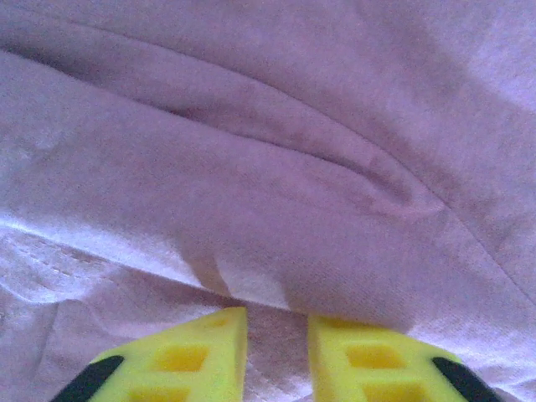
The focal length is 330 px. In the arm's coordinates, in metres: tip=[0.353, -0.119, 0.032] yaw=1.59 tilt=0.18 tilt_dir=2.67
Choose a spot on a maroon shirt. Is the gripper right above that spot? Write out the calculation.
Maroon shirt: pixel (269, 167)
Where the gripper would land: (275, 316)
Error right in the picture ~ -0.001 m
Error up in the picture ~ 0.045 m
Picture right, in the arm's axes = (cos(yaw), sin(yaw)) = (cos(1.59), sin(1.59)) = (-0.019, 1.000)
Picture up, in the arm's axes = (-sin(yaw), cos(yaw)) = (-1.000, -0.019)
Move = error right * picture right + error up * picture up = -0.001 * (-0.019, 1.000) + 0.045 * (-1.000, -0.019) = (-0.045, -0.002) m
Goal = tip + move = (0.353, -0.119) + (-0.045, -0.002) = (0.308, -0.121) m
Distance to move = sqrt((-0.045)**2 + (-0.002)**2) = 0.045 m
Lined up (within 0.02 m)? 0.045 >= 0.02, so no
